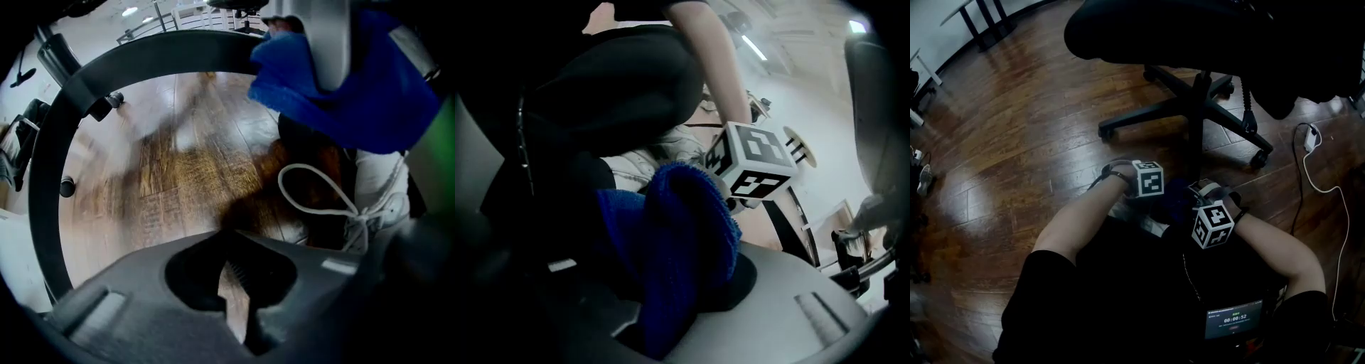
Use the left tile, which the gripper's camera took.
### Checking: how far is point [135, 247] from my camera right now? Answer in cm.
It's 10.5 centimetres away.

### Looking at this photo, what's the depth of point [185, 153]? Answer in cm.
It's 14.7 centimetres away.

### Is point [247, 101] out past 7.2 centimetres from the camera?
Yes

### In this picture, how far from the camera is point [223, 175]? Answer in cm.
12.9 centimetres.

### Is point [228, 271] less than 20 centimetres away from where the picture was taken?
Yes

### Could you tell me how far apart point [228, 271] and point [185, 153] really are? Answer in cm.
Around 15.8 centimetres.

